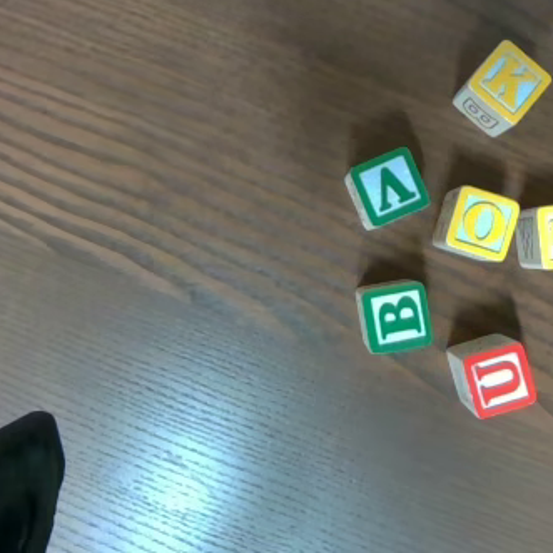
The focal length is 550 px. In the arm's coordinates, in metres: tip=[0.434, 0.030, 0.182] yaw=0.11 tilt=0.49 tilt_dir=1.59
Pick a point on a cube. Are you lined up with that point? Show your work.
Cube: at (498, 94)
Where the gripper would land: (299, 328)
Error right in the picture: about 0.092 m
Error up in the picture: about 0.115 m
Picture right, in the arm's axes = (cos(yaw), sin(yaw)) = (cos(0.11), sin(0.11)) = (0.994, 0.110)
Picture up, in the arm's axes = (-sin(yaw), cos(yaw)) = (-0.110, 0.994)
Move = error right * picture right + error up * picture up = 0.092 * (0.994, 0.110) + 0.115 * (-0.110, 0.994) = (0.079, 0.124) m
Target = tip + move = (0.434, 0.030) + (0.079, 0.124) = (0.513, 0.154) m
Length of the move = sqrt(0.079^2 + 0.124^2) = 0.147 m
Lined up (within 0.02 m)? 0.147 >= 0.02, so no
